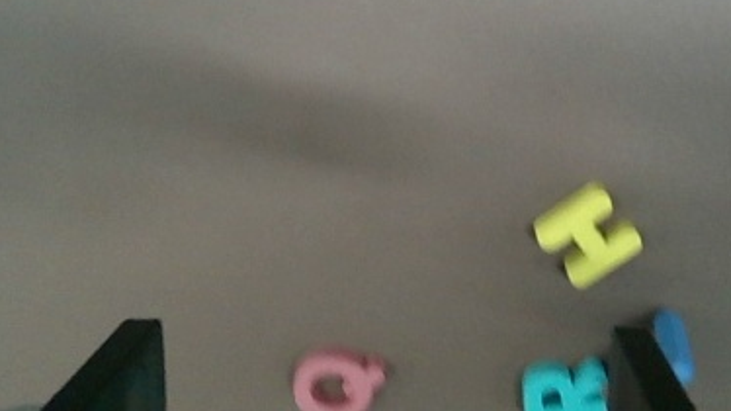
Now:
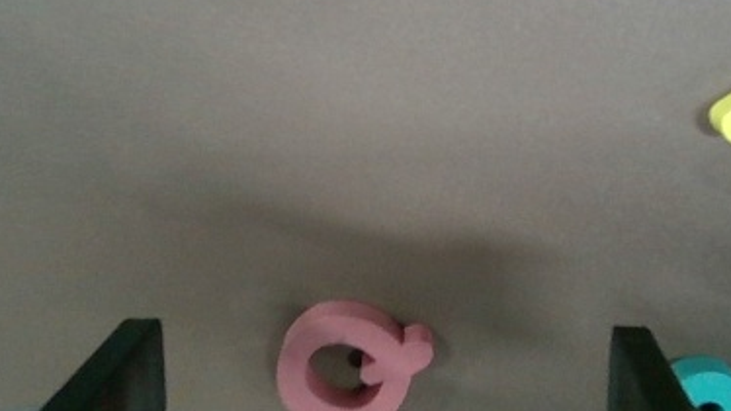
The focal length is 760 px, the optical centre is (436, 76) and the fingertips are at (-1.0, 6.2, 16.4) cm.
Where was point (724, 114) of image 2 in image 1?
[538, 228]
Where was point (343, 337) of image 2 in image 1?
[330, 366]
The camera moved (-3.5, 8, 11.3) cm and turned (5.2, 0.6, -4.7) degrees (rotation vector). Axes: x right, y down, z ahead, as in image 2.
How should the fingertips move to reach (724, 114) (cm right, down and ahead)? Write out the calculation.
Same point in image 1: (538, 228)
Lens distortion: small
Without the rotation = (538, 228) rotated by (-5.2, -0.6, 4.7) degrees = (516, 309)
Parallax in x = 516 − 724 = -208 px
Pixels from centre = 516 − 436 = 80 px
Depth = (focal length × move right − pixels from centre × move ahead) / parallax = (760 × (-3.5) − 80 × 11.3) / (-208) = (-2660 − 904) / (-208) = -3564 / (-208) = 17.1 cm
Right of the camera = (x − centre x) × depth / focal length = (724 − 436) × 17.1 / 760 = 6.5 cm
Down from the camera = (y − centre y) × depth / focal length = (114 − 76) × 17.1 / 760 = 0.9 cm
From the fingertips = (right, down, depth) − fingertips = (6.5, 0.9, 17.1) − (-1.0, 6.2, 16.4) = (7.5, -5.3, 0.7) cm
Between the fingers? no
